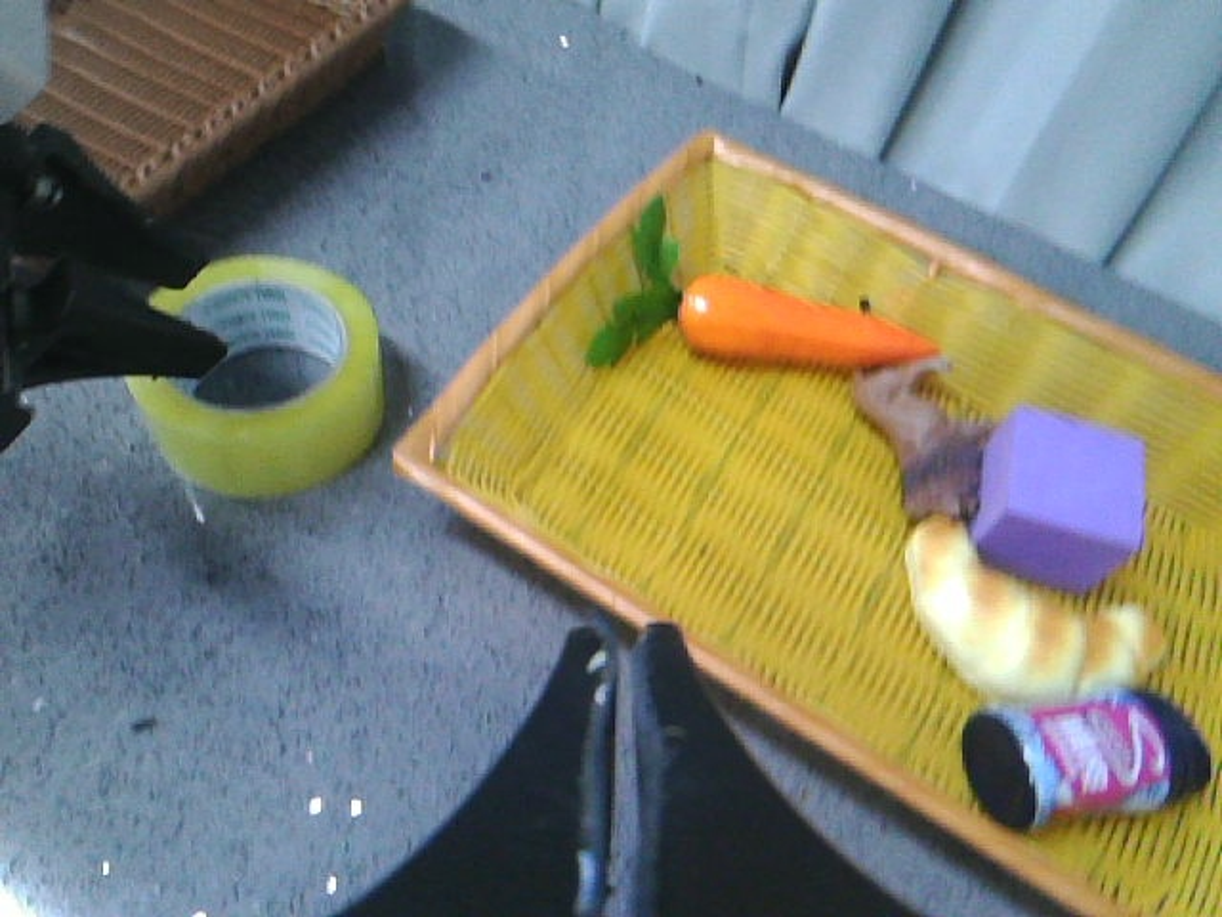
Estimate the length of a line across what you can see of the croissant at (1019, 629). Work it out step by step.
Physical size: about 5.1 cm
Edges: (989, 693), (1038, 590)
Apparent size = sqrt((1038 - 989)^2 + (693 - 590)^2) = 114 px
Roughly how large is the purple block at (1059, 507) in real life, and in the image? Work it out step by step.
Physical size: about 7.9 cm
Edges: (1042, 582), (1081, 418)
Apparent size = sqrt((1081 - 1042)^2 + (582 - 418)^2) = 169 px
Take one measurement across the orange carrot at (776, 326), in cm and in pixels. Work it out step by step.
Physical size: about 13.4 cm
Edges: (680, 307), (927, 356)
Apparent size = sqrt((927 - 680)^2 + (356 - 307)^2) = 252 px
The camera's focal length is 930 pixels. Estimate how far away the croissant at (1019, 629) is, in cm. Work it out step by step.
Distance = focal length * physical size / apparent size = 930 * 5.1 / 114 = 41.6 cm
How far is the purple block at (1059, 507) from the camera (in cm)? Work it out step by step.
Distance = focal length * physical size / apparent size = 930 * 7.9 / 169 = 43.5 cm
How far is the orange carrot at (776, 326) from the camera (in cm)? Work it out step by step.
Distance = focal length * physical size / apparent size = 930 * 13.4 / 252 = 49.5 cm
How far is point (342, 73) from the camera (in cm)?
57.8
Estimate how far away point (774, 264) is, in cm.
53.6
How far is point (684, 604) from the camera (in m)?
0.425
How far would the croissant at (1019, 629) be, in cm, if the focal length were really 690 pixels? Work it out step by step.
Distance = focal length * physical size / apparent size = 690 * 5.1 / 114 = 30.9 cm
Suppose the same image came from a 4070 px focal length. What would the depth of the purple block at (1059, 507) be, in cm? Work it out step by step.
Distance = focal length * physical size / apparent size = 4070 * 7.9 / 169 = 190.3 cm
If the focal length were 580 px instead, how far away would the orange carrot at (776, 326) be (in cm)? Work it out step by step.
Distance = focal length * physical size / apparent size = 580 * 13.4 / 252 = 30.8 cm
